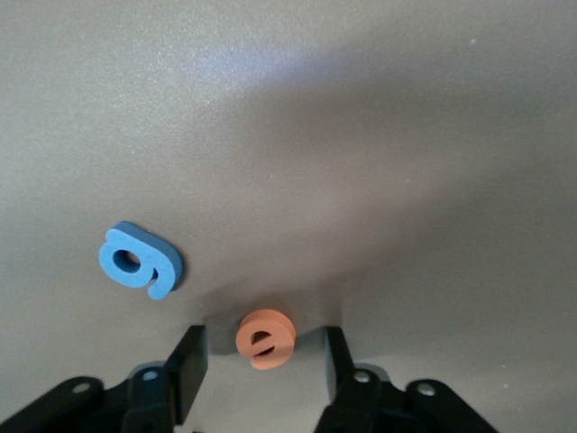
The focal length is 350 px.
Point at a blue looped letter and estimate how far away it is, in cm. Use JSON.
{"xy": [160, 263], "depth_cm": 14.1}
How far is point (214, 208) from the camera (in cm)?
13.9
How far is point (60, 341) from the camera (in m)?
0.170
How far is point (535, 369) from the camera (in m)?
0.152
